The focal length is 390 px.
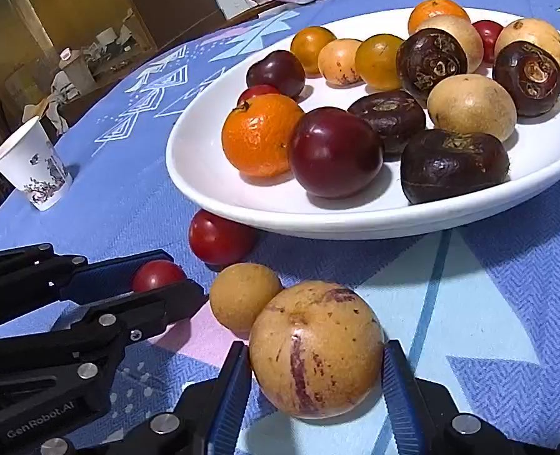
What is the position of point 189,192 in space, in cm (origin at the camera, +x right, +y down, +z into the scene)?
(-3.9, -1.6, 16.5)

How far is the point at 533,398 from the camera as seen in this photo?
0.301 feet

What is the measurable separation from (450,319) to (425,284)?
1.9 cm

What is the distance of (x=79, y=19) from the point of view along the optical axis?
1367 millimetres

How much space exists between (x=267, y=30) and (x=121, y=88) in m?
0.278

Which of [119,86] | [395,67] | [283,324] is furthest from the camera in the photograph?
[119,86]

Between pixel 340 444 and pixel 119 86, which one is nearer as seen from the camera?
pixel 340 444

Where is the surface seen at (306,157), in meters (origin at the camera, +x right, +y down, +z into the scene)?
(0.010, -0.028, 0.154)

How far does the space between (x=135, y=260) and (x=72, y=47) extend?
6.008 feet

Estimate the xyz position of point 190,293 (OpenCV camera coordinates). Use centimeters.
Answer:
(-4.0, 2.9, 16.6)

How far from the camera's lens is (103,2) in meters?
1.263

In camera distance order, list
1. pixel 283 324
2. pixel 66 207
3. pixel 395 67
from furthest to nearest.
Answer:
pixel 66 207, pixel 395 67, pixel 283 324

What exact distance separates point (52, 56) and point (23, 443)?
206.7 cm

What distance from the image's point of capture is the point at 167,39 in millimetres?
1160

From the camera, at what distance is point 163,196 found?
10.28 inches

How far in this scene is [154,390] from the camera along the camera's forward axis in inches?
5.96

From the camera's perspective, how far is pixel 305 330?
105 mm

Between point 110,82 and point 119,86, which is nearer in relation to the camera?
point 119,86

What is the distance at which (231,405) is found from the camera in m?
0.092

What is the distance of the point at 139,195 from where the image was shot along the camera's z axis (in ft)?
0.917

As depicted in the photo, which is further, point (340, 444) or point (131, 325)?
point (131, 325)

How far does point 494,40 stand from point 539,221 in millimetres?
139

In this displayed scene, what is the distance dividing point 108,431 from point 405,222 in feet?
0.502
